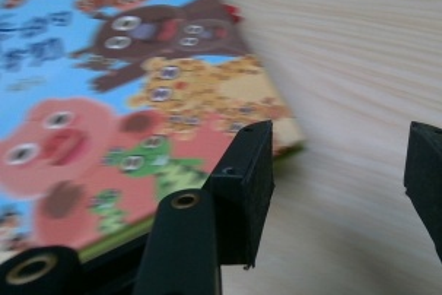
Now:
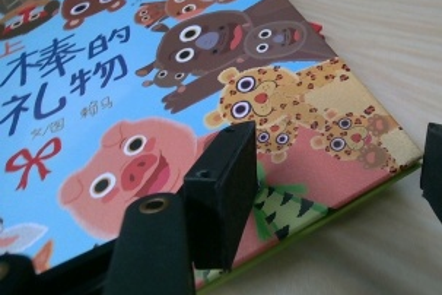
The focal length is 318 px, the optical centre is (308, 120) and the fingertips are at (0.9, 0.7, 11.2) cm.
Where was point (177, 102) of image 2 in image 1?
[104, 85]
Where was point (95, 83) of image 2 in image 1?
[28, 62]
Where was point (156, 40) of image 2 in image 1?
[94, 26]
